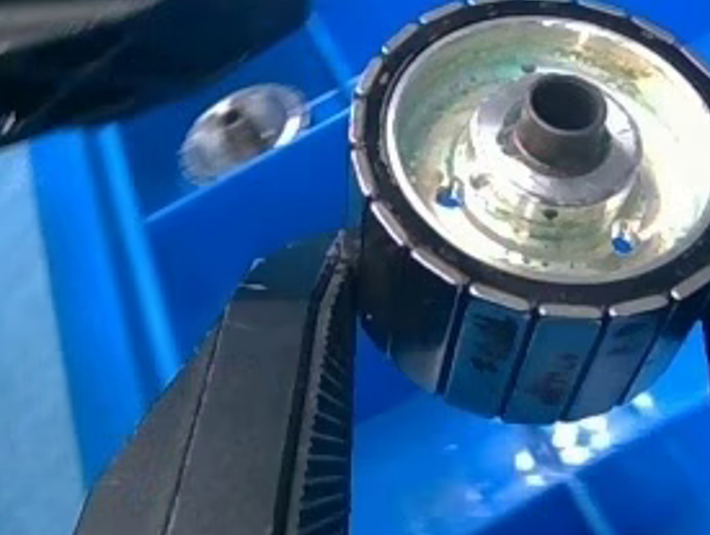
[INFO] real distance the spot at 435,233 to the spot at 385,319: 12 mm
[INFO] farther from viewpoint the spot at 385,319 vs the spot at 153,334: the spot at 153,334
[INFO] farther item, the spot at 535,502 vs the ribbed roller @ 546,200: the spot at 535,502
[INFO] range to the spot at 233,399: 73 mm
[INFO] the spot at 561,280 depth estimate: 84 mm
